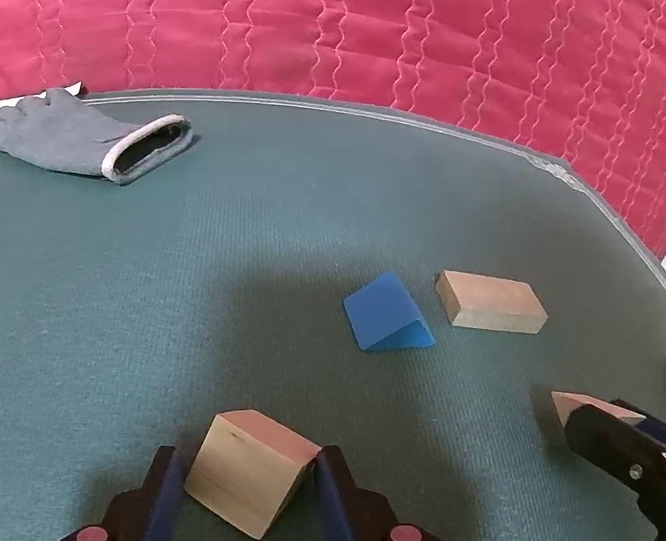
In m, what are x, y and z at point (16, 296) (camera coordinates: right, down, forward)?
(-0.143, 0.006, 0.151)

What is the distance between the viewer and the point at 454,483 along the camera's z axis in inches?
5.33

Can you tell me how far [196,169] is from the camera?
267 millimetres

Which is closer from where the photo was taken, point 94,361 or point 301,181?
point 94,361

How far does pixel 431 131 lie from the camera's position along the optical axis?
0.447m

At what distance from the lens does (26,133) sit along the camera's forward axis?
0.800 ft

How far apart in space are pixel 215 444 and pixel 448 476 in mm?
88

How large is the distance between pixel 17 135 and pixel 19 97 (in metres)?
0.169

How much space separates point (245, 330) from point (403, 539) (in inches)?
4.50

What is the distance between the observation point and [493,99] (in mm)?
502

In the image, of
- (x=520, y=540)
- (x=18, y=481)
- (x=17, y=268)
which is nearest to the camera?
(x=18, y=481)

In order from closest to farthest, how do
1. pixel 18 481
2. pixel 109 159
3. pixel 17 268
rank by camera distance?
pixel 18 481 < pixel 17 268 < pixel 109 159

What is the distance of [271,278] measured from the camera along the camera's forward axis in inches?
7.72

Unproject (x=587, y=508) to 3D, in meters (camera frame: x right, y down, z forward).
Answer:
(0.120, 0.094, 0.138)

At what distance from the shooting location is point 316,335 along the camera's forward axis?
17.5 cm

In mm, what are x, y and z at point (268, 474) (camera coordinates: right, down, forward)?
(-16, 56, 103)

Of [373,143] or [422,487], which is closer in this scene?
[422,487]

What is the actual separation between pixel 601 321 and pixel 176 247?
279 millimetres

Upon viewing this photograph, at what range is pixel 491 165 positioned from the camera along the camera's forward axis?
1.365 feet

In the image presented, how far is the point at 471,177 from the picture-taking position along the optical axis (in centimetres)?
36.7

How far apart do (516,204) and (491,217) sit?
61 mm

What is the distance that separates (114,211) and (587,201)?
504 millimetres
